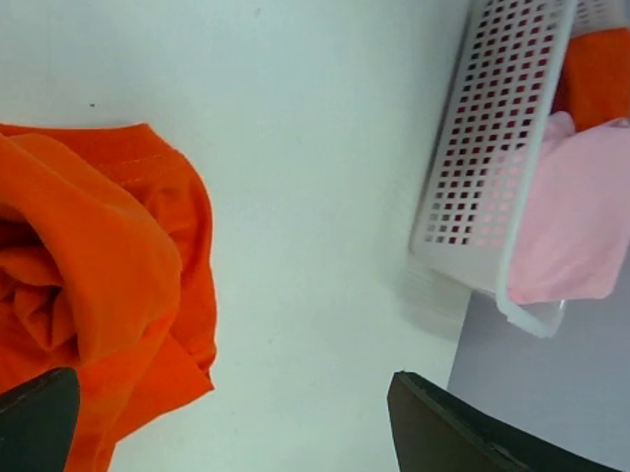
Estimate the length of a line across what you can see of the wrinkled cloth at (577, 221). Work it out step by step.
Physical span ≈ 17.5 cm
Endpoints: (558, 299), (602, 125)
Span in the image = √((602 − 558)² + (299 − 125)²) = 179 px
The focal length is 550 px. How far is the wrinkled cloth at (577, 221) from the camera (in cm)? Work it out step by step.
Distance from the camera = focal length × physical span ÷ span in the image = 550 × 17.5 ÷ 179 = 53.8 cm
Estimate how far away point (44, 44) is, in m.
0.231
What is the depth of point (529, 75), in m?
0.458
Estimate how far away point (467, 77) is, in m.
0.513
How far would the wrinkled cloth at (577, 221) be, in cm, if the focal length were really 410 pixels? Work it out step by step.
Distance from the camera = focal length × physical span ÷ span in the image = 410 × 17.5 ÷ 179 = 40.1 cm
